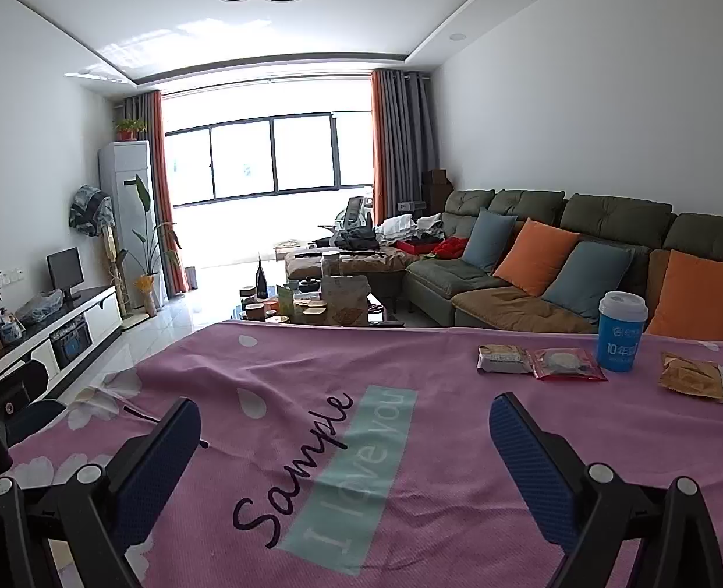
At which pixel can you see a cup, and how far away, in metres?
[621,330], 0.280 metres

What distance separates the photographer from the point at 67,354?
158.9cm

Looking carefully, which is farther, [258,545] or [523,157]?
[523,157]

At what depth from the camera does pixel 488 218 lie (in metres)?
2.141

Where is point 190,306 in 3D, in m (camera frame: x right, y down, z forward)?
(-1.617, 0.111, 3.112)

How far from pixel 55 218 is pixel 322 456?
2.931 m

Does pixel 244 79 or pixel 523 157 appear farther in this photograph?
pixel 244 79

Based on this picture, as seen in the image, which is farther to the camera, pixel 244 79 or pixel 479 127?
pixel 244 79

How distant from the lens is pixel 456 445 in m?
0.231

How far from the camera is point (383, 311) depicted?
148.0cm

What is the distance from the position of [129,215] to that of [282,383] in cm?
321.1

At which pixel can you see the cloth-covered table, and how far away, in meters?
(398, 568), 0.139 meters

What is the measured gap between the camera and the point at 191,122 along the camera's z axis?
3858 mm

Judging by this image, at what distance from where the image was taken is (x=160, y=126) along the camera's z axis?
9.642 feet

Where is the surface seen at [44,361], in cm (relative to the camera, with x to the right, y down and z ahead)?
(-173.9, 36.5, 136.4)

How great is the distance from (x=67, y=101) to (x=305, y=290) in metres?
2.719

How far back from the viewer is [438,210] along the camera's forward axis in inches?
131.06

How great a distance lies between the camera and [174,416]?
8.9cm

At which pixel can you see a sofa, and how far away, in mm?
[619,242], 1259 mm

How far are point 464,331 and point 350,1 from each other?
2520 millimetres
